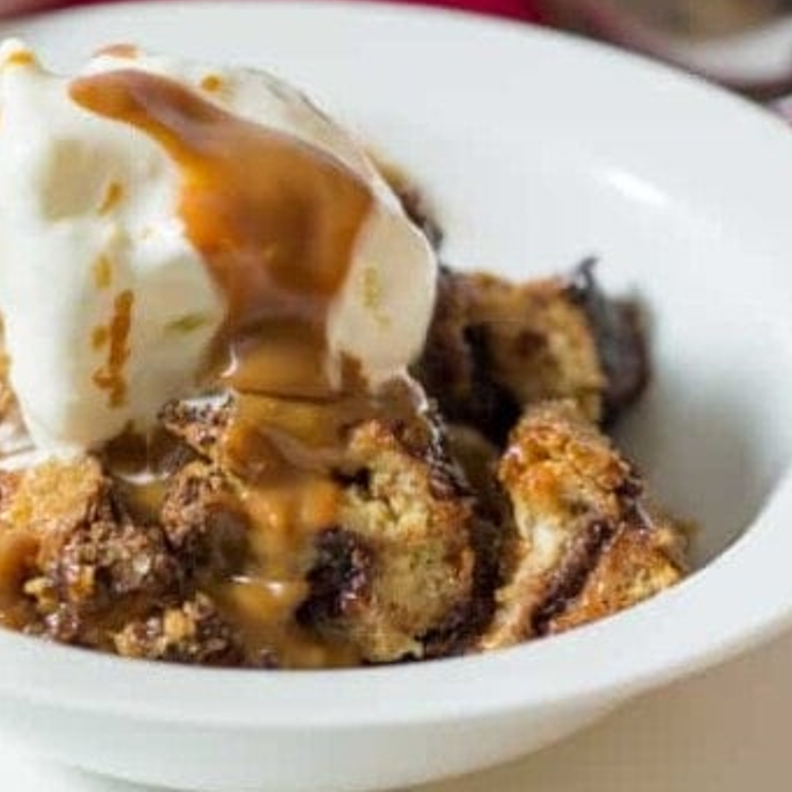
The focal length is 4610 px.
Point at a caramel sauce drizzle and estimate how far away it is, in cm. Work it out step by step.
Position in the image: (262, 336)
Edge pixels: (229, 112), (308, 662)
Apparent size = sqrt((308 - 229)^2 + (662 - 112)^2) = 556 px
True size: about 7.2 cm
Depth = focal length * true size / apparent size = 4610 * 7.2 / 556 = 59.7 cm
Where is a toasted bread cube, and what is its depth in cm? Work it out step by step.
Position in the image: (574, 529)
Edge pixels: (574, 404), (574, 625)
Apparent size = 625 - 404 = 221 px
True size: about 2.9 cm
Depth = focal length * true size / apparent size = 4610 * 2.9 / 221 = 60.5 cm
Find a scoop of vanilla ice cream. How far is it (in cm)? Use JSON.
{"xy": [136, 248], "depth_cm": 59.8}
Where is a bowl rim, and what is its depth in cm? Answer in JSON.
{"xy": [380, 697], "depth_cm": 56.1}
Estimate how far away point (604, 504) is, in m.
0.602
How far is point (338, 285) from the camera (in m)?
0.605
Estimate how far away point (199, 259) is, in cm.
59.7
